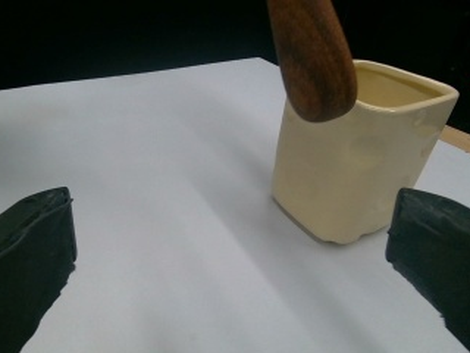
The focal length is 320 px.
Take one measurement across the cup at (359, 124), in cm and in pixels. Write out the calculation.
Physical size ≈ 13.3 cm
Edge pixels: (307, 230), (389, 66)
Size in pixels = sqrt((389 - 307)^2 + (230 - 66)^2) = 183 px
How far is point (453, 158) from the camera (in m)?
0.34
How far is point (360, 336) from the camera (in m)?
0.18
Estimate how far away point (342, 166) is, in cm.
19.3
